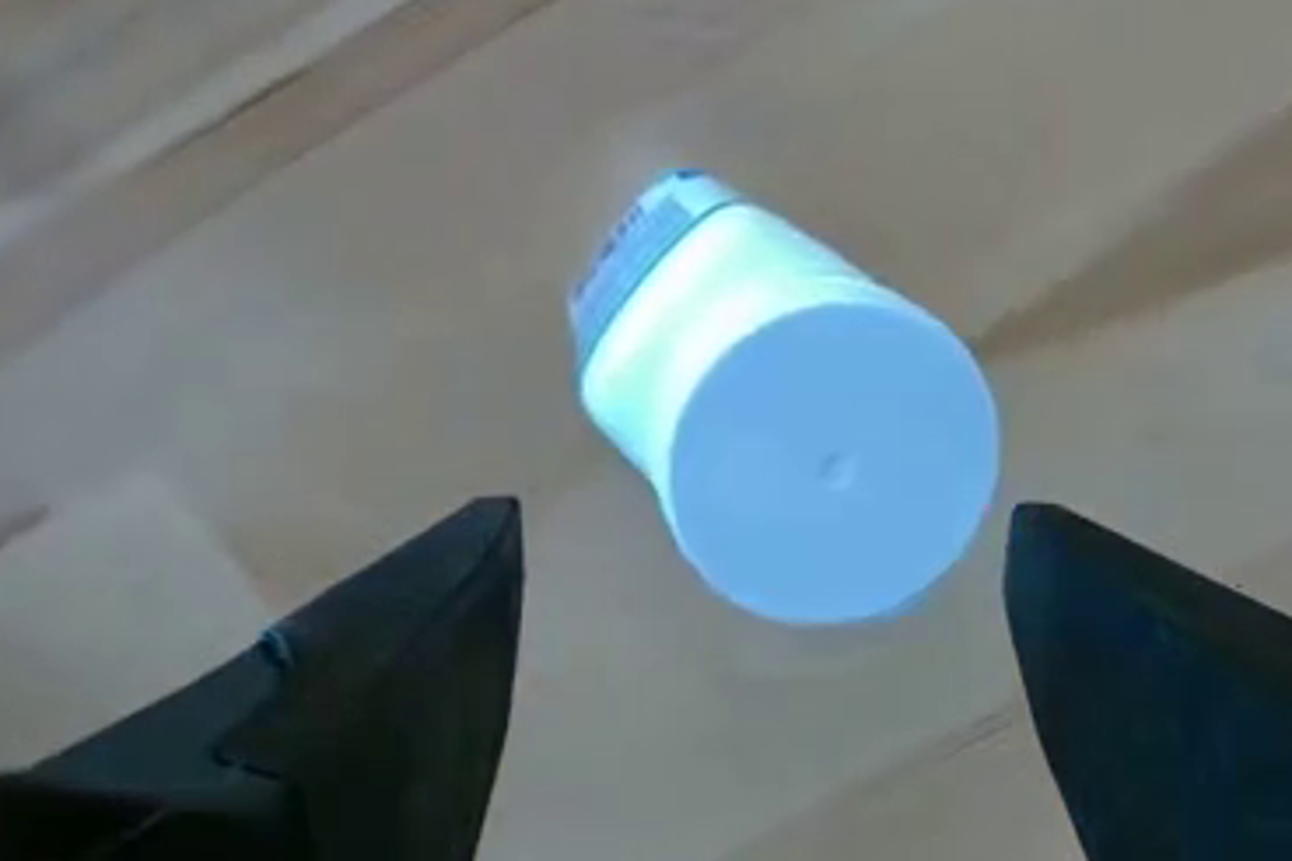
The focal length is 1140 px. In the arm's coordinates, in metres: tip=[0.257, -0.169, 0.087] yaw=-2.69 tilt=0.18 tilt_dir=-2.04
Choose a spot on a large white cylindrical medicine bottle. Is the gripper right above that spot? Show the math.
Large white cylindrical medicine bottle: at (779, 404)
Going straight down, the gripper lands at: (751, 490)
Offset right in the image ≈ 0.004 m
Offset up in the image ≈ 0.010 m
Image right, in the arm's axes = (cos(yaw), sin(yaw)) = (cos(-2.69), sin(-2.69)) = (-0.900, -0.436)
Image up, in the arm's axes = (-sin(yaw), cos(yaw)) = (0.436, -0.900)
Move = offset right · image right + offset up · image up = 0.004 · (-0.900, -0.436) + 0.010 · (0.436, -0.900) = (0.001, -0.011) m
New position = tip + move = (0.257, -0.169) + (0.001, -0.011) = (0.258, -0.180) m
Distance to move = √(0.001² + (-0.011)²) = 0.011 m
Lined up (within 0.02 m)? 0.011 < 0.02, so yes
